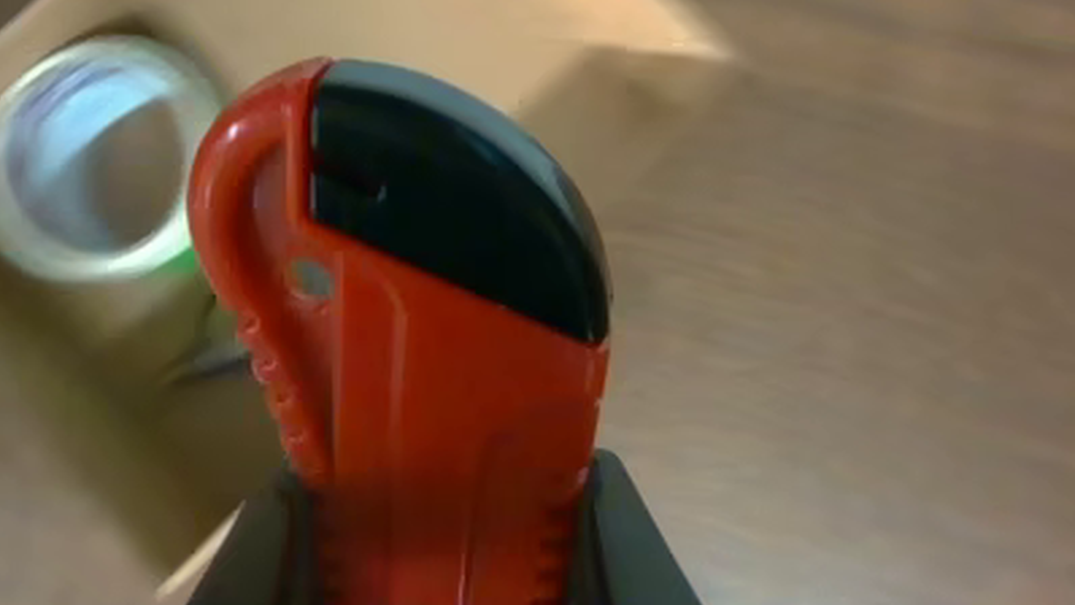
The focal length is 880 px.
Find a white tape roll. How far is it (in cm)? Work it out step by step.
Position in the image: (114, 76)
Edge pixels: (66, 280), (113, 38)
Apparent size = √((113 - 66)² + (280 - 38)²) = 247 px
True size ≈ 9.1 cm
Distance from the camera = focal length × true size / apparent size = 880 × 9.1 / 247 = 32.4 cm
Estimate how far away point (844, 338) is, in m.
0.395
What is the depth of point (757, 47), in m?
0.419
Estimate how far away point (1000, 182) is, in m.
0.406
